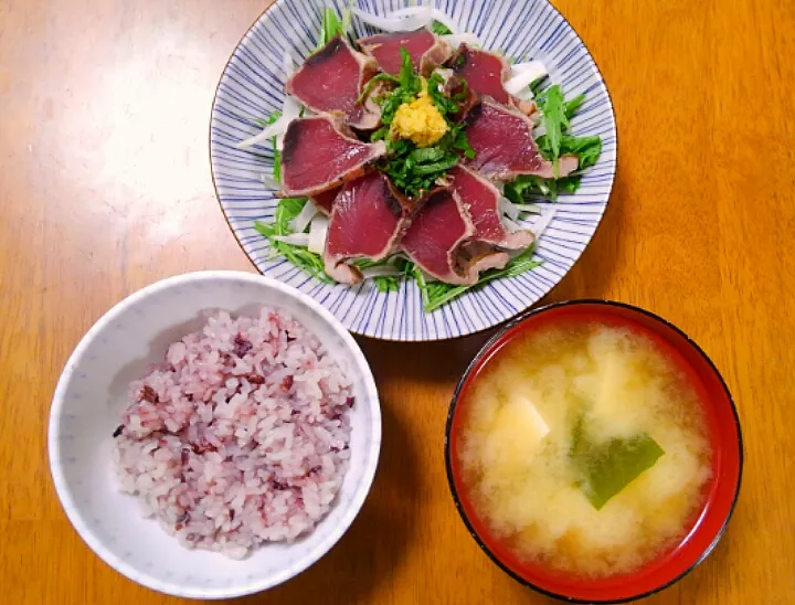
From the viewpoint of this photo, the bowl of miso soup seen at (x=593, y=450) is 17.0 inches away.
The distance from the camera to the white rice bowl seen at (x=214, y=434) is 17.1 inches.
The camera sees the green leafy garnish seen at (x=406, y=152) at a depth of 19.0 inches.
